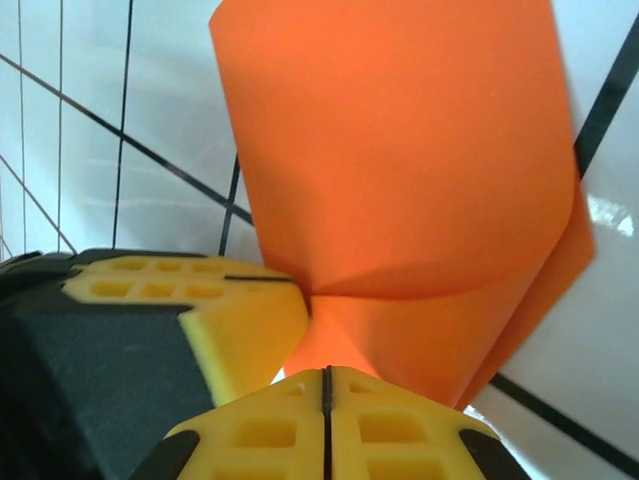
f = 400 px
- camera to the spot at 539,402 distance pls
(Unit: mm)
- 83 millimeters, roughly.
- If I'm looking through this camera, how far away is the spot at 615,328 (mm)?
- Around 73 millimeters.
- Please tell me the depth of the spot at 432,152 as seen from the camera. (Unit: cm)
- That's 9.1 centimeters.
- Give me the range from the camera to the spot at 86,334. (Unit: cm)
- It's 8.8 centimeters away.
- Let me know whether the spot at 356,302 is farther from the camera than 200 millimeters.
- No
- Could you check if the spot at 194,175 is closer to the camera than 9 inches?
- Yes
